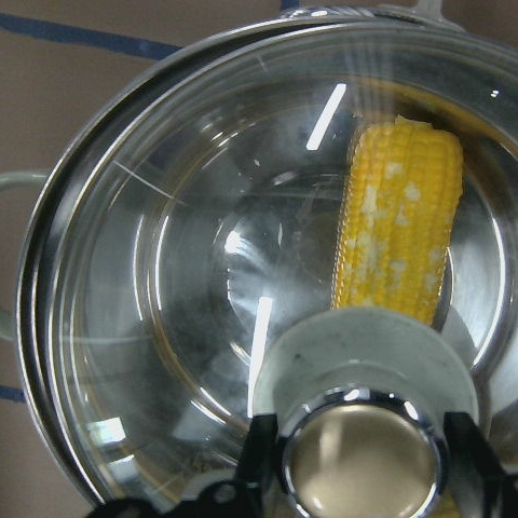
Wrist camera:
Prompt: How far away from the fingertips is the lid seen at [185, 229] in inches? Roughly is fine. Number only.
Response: 6

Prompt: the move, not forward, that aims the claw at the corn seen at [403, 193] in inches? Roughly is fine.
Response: 1 right / 3 up

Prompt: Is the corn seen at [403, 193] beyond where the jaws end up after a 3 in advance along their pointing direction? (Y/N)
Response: N

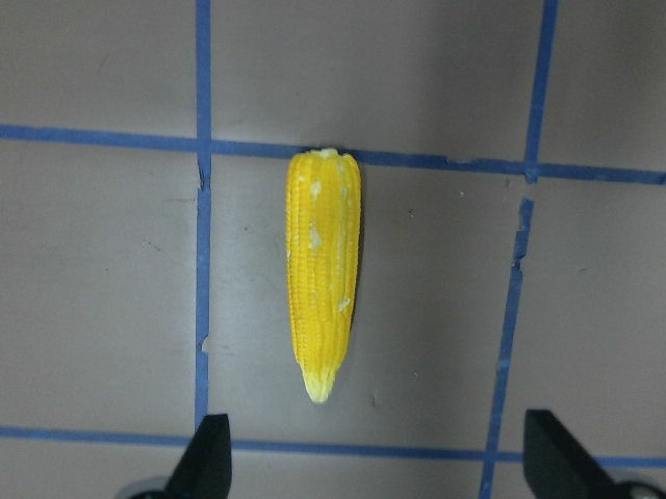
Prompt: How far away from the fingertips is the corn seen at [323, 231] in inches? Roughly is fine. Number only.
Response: 6

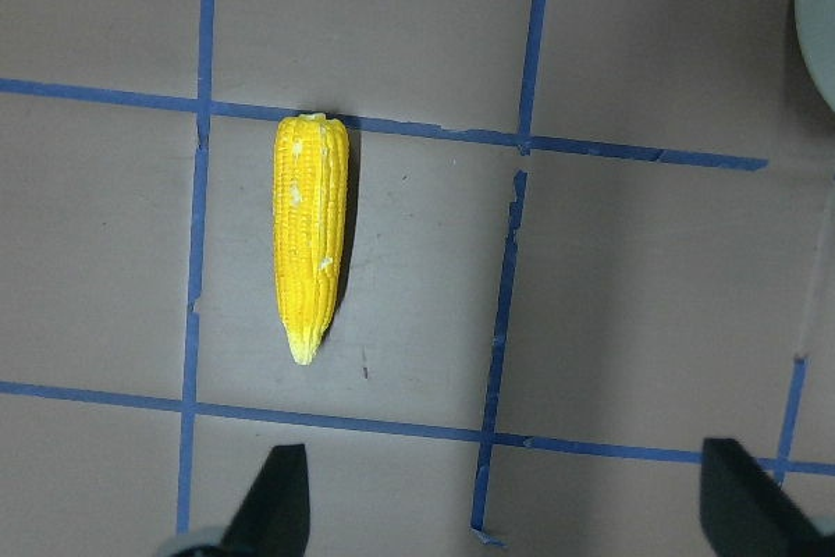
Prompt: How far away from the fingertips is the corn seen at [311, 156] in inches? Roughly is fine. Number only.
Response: 13

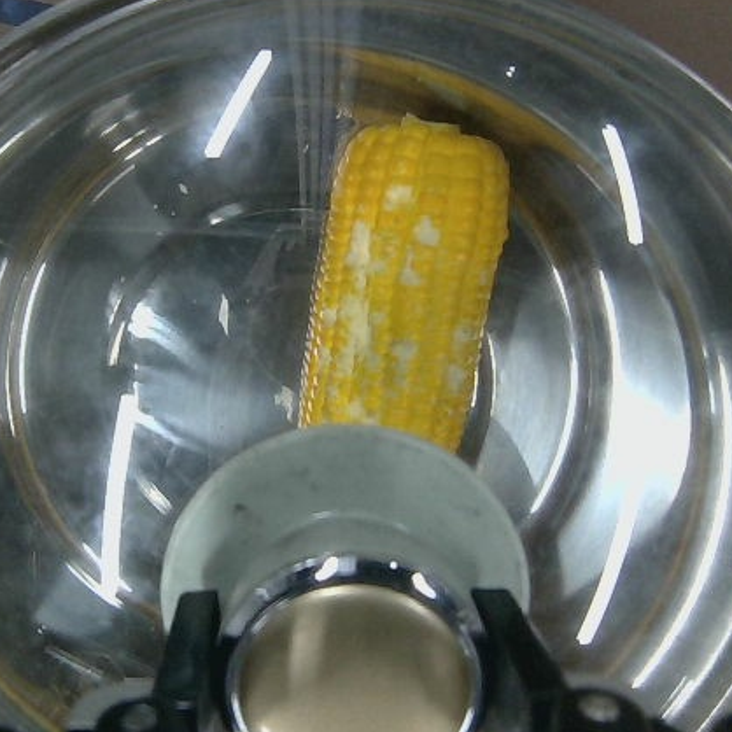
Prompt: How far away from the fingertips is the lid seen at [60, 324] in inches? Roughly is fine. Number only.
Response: 6

